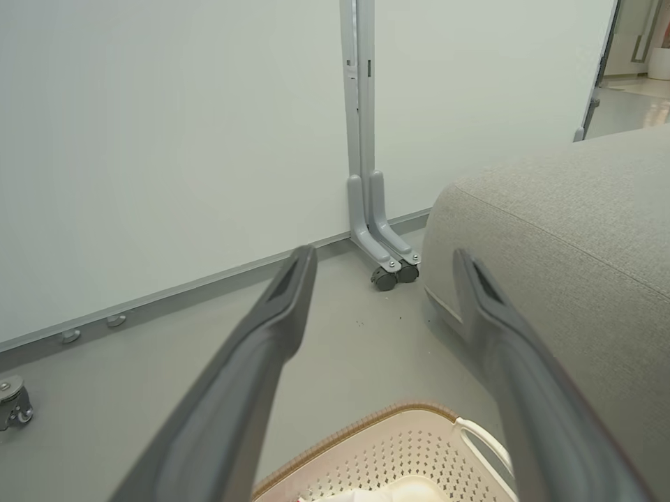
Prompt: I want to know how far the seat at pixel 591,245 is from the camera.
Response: About 36.9 cm.

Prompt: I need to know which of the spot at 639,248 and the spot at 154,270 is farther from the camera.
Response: The spot at 154,270.

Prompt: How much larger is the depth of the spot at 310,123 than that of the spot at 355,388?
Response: About 12.6 cm.

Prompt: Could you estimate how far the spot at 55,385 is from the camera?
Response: About 68.7 cm.

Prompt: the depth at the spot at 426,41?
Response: About 77.0 cm.

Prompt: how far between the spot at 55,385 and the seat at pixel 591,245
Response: About 92.7 cm.

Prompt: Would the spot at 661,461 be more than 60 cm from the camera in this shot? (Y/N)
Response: N.

